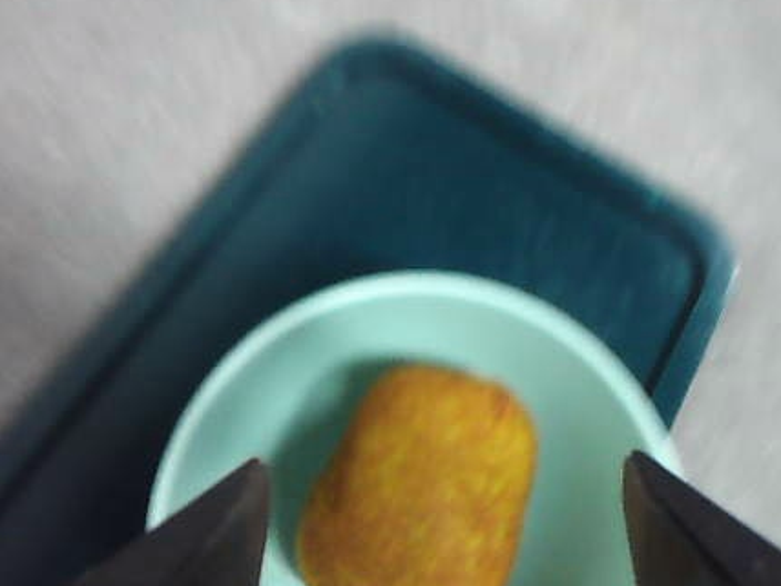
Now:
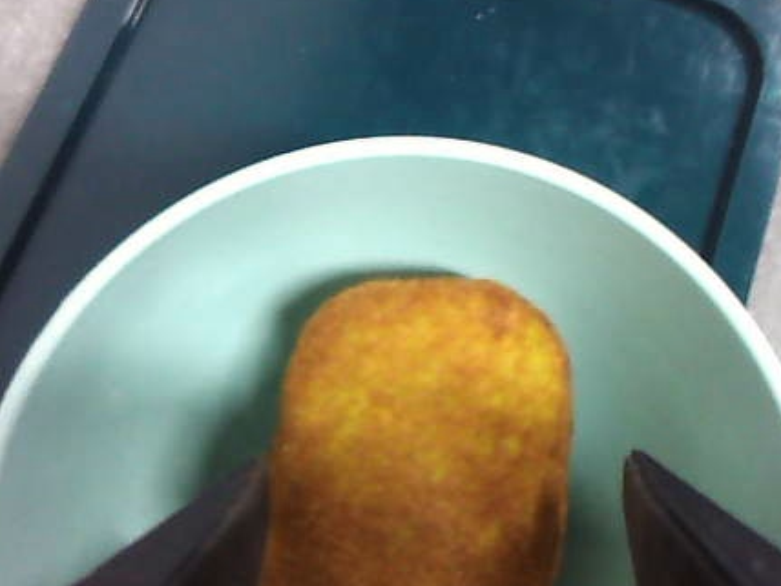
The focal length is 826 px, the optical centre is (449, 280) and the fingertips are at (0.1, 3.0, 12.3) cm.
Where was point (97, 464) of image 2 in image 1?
[225, 444]
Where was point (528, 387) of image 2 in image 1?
[512, 453]
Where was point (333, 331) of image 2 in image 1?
[396, 391]
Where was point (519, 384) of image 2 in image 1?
[506, 449]
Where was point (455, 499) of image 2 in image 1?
[456, 514]
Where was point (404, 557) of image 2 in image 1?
[417, 546]
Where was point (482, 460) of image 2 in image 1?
[477, 492]
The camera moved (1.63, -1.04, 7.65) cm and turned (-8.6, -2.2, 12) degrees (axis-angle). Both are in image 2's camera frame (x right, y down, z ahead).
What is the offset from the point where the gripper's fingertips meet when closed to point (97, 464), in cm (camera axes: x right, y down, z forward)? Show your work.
In image 1: (225, 444)
Lens distortion: small
Corrected for the turn = (225, 444) rotated by (8.6, 2.2, -12) degrees = (288, 356)
Shift in x = 288 − 97 = 191 px
Pixels from centre = 288 − 449 = -161 px
Depth = (focal length × move right − pixels from centre × move ahead) / shift = (826 × 1.63 − (-161) × 7.65) / 191 = (1346.38 − (-1231.65)) / 191 = 2578.03 / 191 = 13.5 cm
Right of the camera = (x − centre x) × depth / focal length = (97 − 449) × 13.5 / 826 = -5.8 cm
Down from the camera = (y − centre y) × depth / focal length = (464 − 280) × 13.5 / 826 = 3.0 cm
Offset = (right, down, depth) − fingertips = (-5.8, 3.0, 13.5) − (0.1, 3.0, 12.3) = (-5.9, 0.0, 1.2) cm
Is that point where the fingertips would close? no
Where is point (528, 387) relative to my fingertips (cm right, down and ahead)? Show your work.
In image 1: (512, 453)
Lens distortion: small
Corrected for the turn = (512, 453) rotated by (8.6, 2.2, -12) degrees = (564, 308)
Shift in y = 308 − 387 = -79 px
Pixels from centre = 308 − 280 = 28 px
Depth = (focal length × move down − pixels from centre × move ahead) / shift = (826 × (-1.04) − 28 × 7.65) / (-79) = (-859.04 − 214.2) / (-79) = -1073.24 / (-79) = 13.6 cm
Right of the camera = (x − centre x) × depth / focal length = (528 − 449) × 13.6 / 826 = 1.3 cm
Down from the camera = (y − centre y) × depth / focal length = (387 − 280) × 13.6 / 826 = 1.8 cm
Offset = (right, down, depth) − fingertips = (1.3, 1.8, 13.6) − (0.1, 3.0, 12.3) = (1.2, -1.2, 1.3) cm
Is that point where the fingertips would close? no
